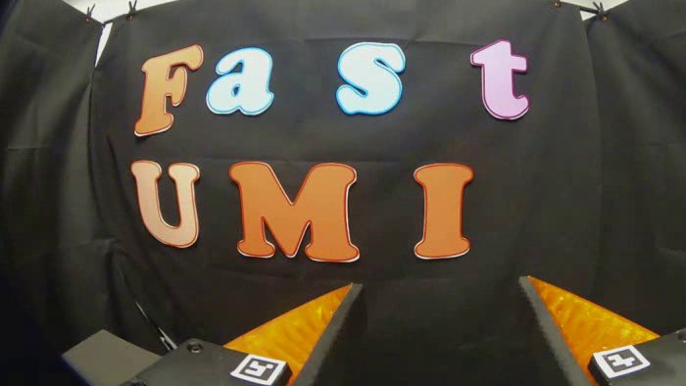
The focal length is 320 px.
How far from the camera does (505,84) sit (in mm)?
833

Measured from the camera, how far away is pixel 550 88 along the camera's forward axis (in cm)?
82.3

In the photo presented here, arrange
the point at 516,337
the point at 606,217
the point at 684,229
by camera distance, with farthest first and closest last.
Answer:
the point at 516,337
the point at 606,217
the point at 684,229

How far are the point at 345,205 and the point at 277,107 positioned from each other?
382 millimetres

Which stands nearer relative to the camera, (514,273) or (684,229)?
(684,229)

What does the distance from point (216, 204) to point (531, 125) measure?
3.399ft

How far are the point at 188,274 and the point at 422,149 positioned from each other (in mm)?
932

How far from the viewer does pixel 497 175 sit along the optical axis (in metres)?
0.87

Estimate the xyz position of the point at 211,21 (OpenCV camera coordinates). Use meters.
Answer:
(-0.536, -0.648, 0.896)

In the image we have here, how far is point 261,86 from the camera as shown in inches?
35.25

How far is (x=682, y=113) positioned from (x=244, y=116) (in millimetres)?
1330

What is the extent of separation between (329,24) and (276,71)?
235mm

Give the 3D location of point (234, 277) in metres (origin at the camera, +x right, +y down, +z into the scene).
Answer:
(-0.370, 0.317, 0.951)

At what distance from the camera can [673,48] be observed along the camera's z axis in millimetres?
437

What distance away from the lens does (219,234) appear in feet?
3.08

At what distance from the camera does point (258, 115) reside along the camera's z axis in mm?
902

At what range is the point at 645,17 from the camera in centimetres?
50.8

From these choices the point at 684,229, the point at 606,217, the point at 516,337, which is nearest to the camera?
the point at 684,229

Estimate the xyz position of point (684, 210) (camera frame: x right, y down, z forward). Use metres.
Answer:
(0.917, 0.109, 0.483)

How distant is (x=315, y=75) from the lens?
2.894 ft

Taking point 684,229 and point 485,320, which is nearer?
point 684,229

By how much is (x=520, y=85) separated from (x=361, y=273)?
2.785 feet
